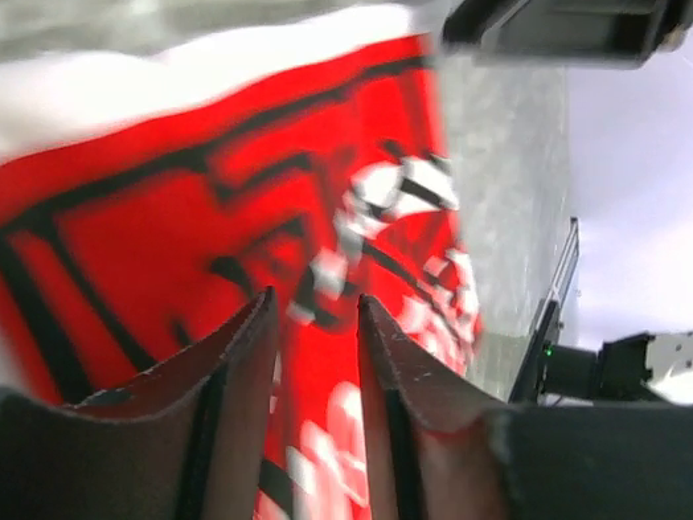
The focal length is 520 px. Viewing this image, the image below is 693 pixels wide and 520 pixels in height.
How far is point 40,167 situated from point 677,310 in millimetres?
960

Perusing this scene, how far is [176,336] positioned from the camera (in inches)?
5.67

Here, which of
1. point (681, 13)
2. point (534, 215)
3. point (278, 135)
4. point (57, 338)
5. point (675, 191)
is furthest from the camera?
point (675, 191)

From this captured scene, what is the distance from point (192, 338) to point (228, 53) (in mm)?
99

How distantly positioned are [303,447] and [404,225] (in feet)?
0.402

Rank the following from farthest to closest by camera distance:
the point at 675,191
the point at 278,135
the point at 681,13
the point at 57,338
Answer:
the point at 675,191 → the point at 681,13 → the point at 278,135 → the point at 57,338

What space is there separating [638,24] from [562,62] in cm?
3.6

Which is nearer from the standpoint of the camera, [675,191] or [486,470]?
[486,470]

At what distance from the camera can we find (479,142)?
1.372ft

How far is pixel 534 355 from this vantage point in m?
0.644

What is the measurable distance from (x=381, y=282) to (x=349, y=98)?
0.084 metres

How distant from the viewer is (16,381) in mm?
116

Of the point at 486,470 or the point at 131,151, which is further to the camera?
the point at 131,151

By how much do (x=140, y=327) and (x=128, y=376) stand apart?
0.042ft

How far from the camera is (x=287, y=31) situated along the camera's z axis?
0.205 metres

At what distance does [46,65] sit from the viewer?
0.129 metres

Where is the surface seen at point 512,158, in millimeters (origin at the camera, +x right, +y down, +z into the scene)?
(160, -99, 499)

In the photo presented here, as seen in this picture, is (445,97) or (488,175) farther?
(488,175)

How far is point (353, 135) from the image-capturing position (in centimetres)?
22.4

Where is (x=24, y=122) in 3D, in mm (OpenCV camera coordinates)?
(-77, -33, 120)

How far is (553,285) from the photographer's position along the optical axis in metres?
0.720

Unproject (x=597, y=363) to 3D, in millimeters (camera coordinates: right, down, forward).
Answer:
(299, 123, 625)

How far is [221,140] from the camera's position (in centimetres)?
15.8
